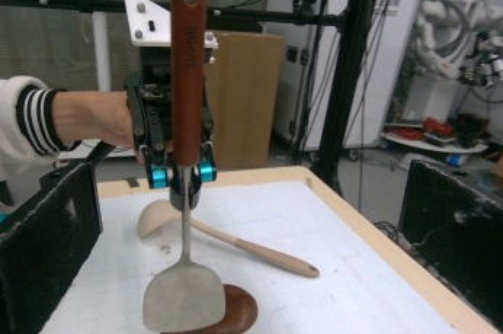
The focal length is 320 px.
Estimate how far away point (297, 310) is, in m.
0.407
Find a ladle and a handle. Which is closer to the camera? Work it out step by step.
Ladle: at (160, 214), depth ≈ 50.7 cm
Handle: at (188, 9), depth ≈ 14.3 cm
Comparison: 14.3 < 50.7
Closer to the camera: handle
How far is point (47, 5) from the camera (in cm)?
100.9
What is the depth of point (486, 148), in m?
2.501
